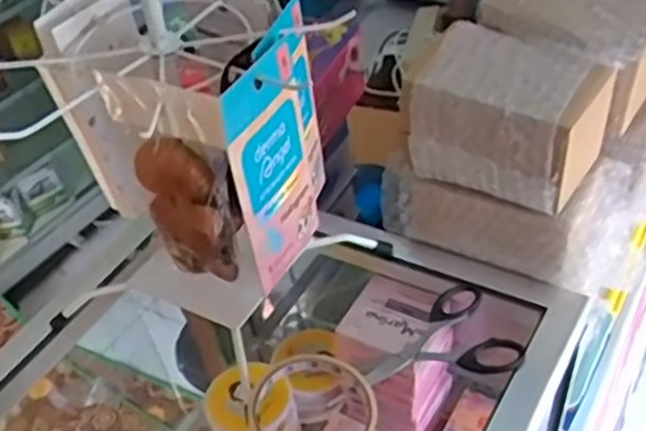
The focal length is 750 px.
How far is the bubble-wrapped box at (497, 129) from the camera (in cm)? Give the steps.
Opposite edges: (405, 87), (602, 145)
Actual size ≈ 15.5 cm
Size in pixels = sqrt((602 - 405)^2 + (145 - 87)^2) = 205 px
Distance = focal length * actual size / size in pixels = 750 * 15.5 / 205 = 56.7 cm
